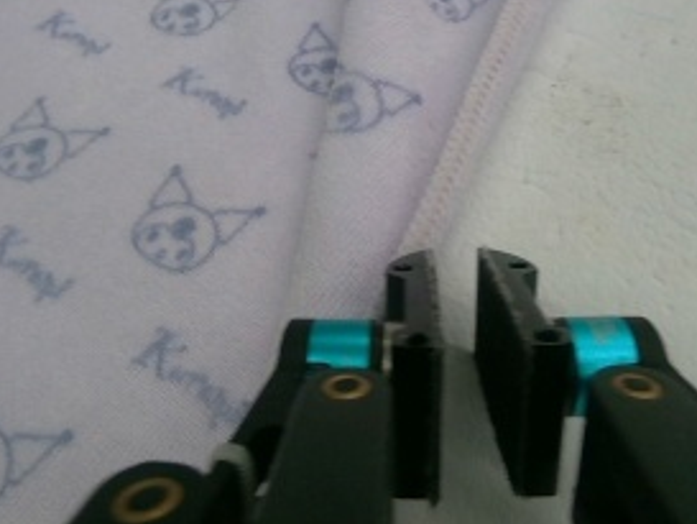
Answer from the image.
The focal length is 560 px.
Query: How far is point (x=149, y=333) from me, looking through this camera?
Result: That's 12 cm.
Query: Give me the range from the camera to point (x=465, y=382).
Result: I'd estimate 9 cm.
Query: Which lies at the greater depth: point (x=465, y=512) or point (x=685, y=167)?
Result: Point (x=685, y=167) is more distant.
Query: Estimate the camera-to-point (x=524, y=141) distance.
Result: Its depth is about 13 cm.
